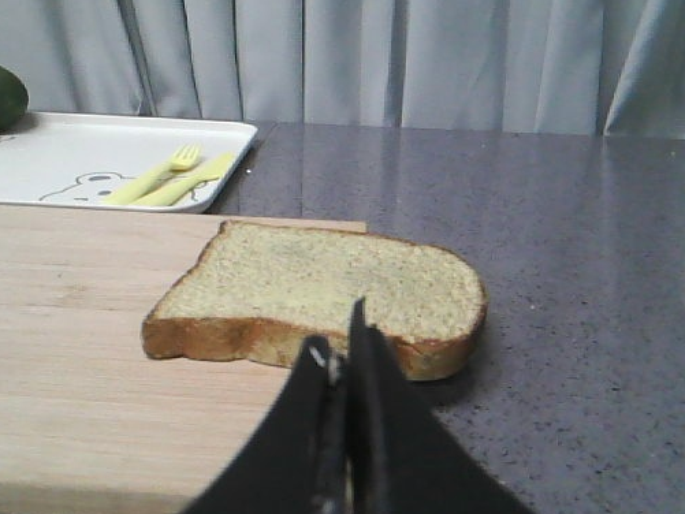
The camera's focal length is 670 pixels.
If the end effector travels 400 mm straight along where it's pointed, does it stop short of the bread? Return JSON. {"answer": false}
aim check on the bread, tolerance 40 mm
Return JSON. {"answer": false}
